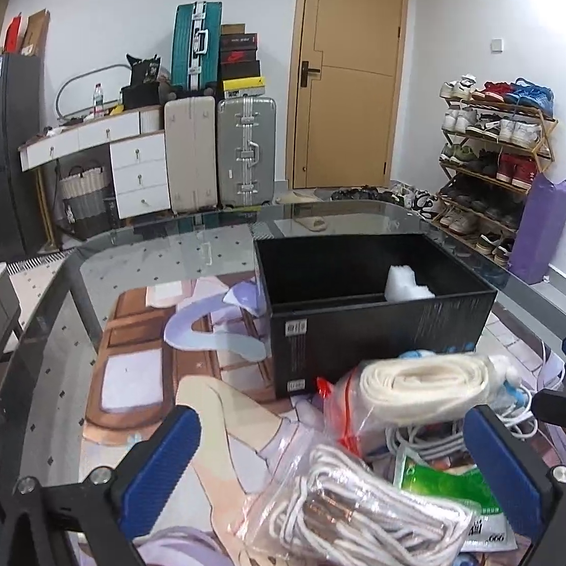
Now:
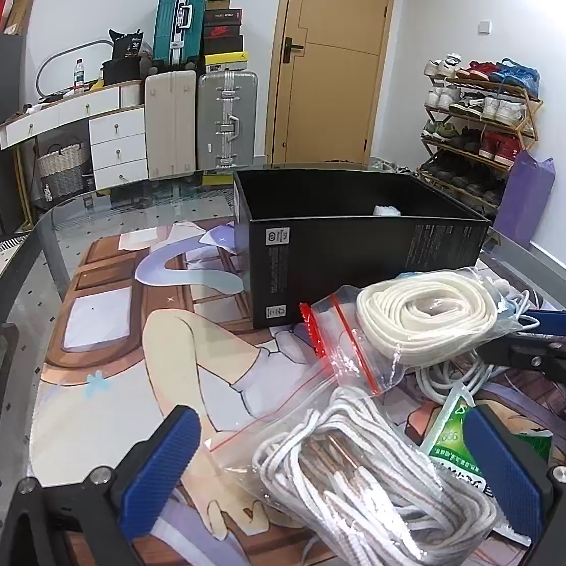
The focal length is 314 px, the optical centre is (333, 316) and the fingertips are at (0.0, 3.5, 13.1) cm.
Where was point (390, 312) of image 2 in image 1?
[394, 392]
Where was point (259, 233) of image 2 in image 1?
[279, 325]
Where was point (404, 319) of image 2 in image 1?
[406, 397]
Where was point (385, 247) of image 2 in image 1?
[396, 325]
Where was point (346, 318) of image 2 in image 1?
[357, 397]
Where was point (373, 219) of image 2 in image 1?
[383, 307]
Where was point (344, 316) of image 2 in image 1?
[356, 395]
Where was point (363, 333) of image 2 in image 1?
[371, 410]
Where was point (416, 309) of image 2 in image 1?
[417, 387]
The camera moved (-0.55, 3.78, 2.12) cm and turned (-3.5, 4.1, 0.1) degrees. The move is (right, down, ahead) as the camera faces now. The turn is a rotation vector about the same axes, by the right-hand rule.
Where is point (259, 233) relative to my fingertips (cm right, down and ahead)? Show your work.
Match in image 1: (279, 325)
Lens distortion: small
Corrected for the turn = (279, 325) rotated by (3.5, -4.1, -0.1) degrees = (256, 306)
Shift in y = 306 − 233 = 73 px
Pixels from centre = 306 − 316 = -10 px
Depth = (focal length × move down − pixels from centre × move ahead) ÷ shift = (314 × 3.78 − (-10) × 2.12) ÷ 73 = (1186.92 − (-21.2)) ÷ 73 = 1208.12 ÷ 73 = 16.5 cm
Right of the camera ≈ -4.1 cm
Down from the camera ≈ -4.6 cm
From the fingertips = (right, down, depth) − fingertips = (-4.1, -4.6, 16.5) − (0.0, 3.5, 13.1) = (-4.1, -8.1, 3.4) cm
Is that point where the fingertips would close? no
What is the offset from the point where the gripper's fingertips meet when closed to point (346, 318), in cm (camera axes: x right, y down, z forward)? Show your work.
Match in image 1: (357, 397)
Lens distortion: small
Corrected for the turn = (357, 397) rotated by (3.5, -4.1, -0.1) degrees = (334, 377)
Shift in y = 377 − 318 = 59 px
Pixels from centre = 377 − 316 = 61 px
Depth = (focal length × move down − pixels from centre × move ahead) ÷ shift = (314 × 3.78 − 61 × 2.12) ÷ 59 = (1186.92 − 129.32) ÷ 59 = 1057.6 ÷ 59 = 17.9 cm
Right of the camera = (x − centre x) × depth ÷ focal length = (346 − 333) × 17.9 ÷ 314 = 0.7 cm
Down from the camera = (y − centre y) × depth ÷ focal length = (318 − 316) × 17.9 ÷ 314 = 0.1 cm
From the fingertips = (right, down, depth) − fingertips = (0.7, 0.1, 17.9) − (0.0, 3.5, 13.1) = (0.7, -3.4, 4.8) cm
Is that point where the fingertips would close? no
